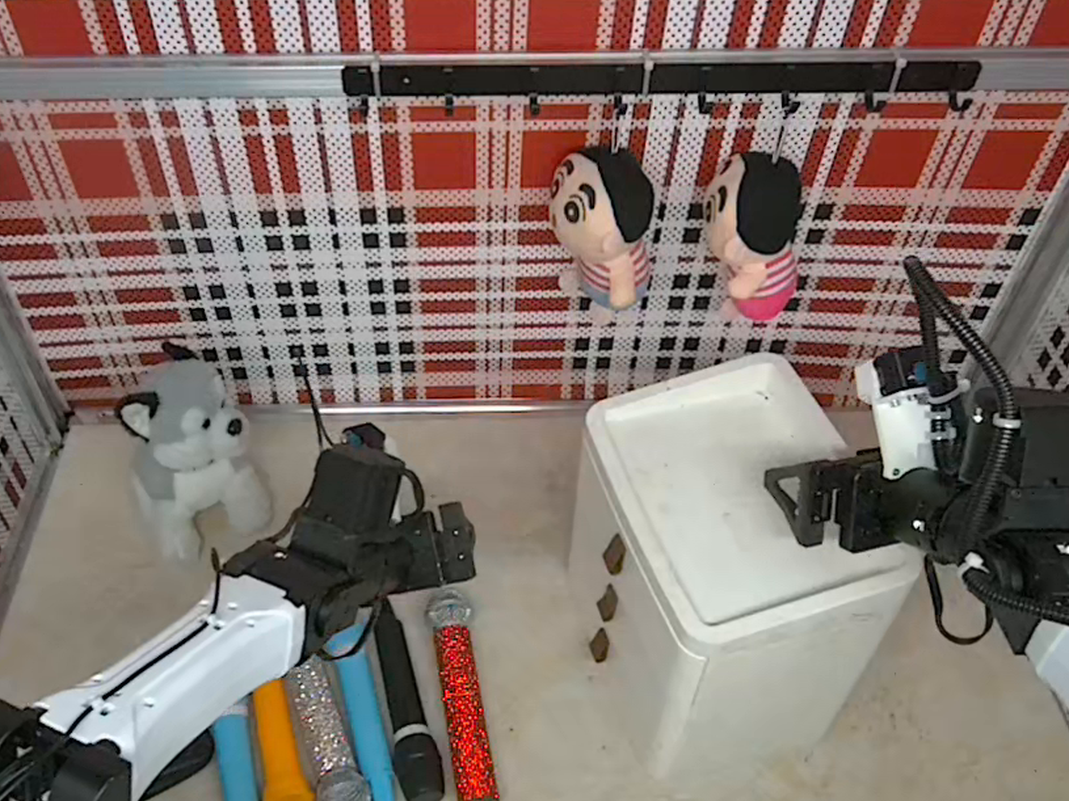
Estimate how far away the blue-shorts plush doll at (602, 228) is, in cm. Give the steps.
Physical size ≈ 16.6 cm
Edge pixels: (602, 144), (602, 313)
Apparent size = 313 - 144 = 169 px
Focal length ≈ 960 px
Depth = focal length · physical size / apparent size = 960 · 16.6 / 169 = 94.3 cm
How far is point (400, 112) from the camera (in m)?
0.971
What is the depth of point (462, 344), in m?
1.239
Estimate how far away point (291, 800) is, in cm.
87.7
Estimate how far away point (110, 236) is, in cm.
107.5
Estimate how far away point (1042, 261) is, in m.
1.071
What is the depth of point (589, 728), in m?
0.958
